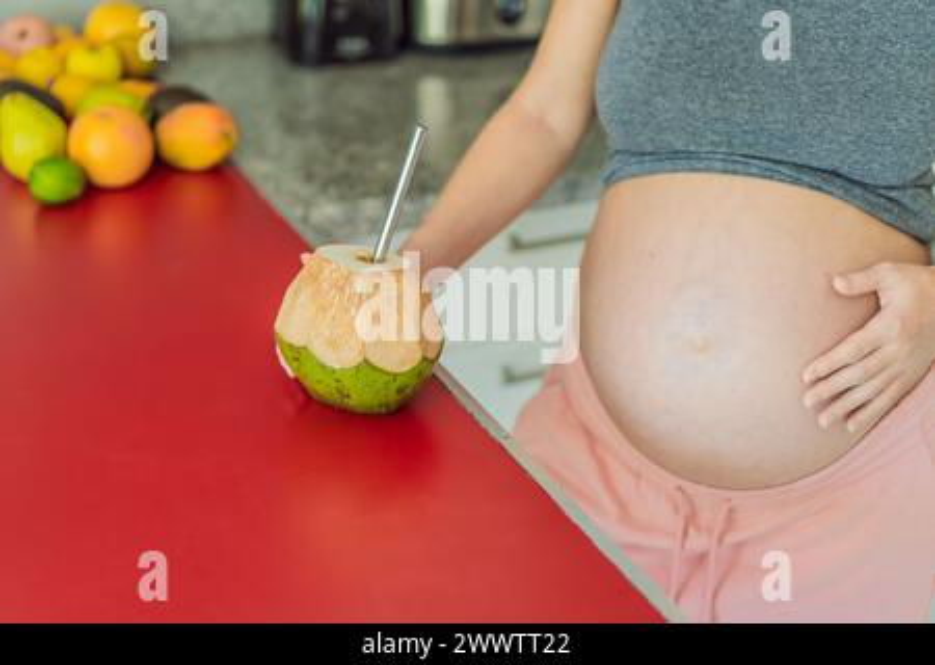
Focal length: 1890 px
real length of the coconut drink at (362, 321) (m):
0.23
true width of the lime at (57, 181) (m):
0.05
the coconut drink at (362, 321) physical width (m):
0.13
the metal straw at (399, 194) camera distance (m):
1.50
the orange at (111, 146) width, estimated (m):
0.08
